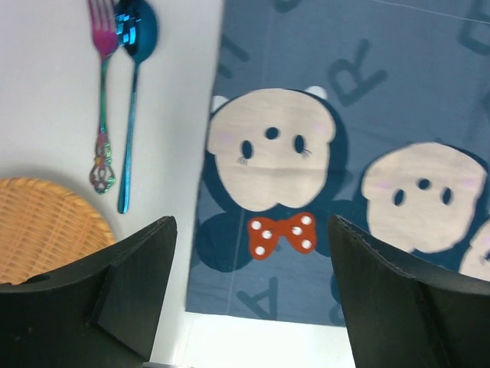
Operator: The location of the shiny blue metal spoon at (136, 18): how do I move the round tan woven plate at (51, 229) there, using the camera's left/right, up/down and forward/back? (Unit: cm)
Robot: right: 9.9; up: 20.2; back: 2.9
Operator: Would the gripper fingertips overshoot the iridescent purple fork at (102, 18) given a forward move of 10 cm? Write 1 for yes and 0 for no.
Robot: 0
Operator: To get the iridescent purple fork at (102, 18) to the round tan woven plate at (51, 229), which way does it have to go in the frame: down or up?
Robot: down
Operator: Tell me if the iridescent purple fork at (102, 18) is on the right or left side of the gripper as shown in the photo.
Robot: left
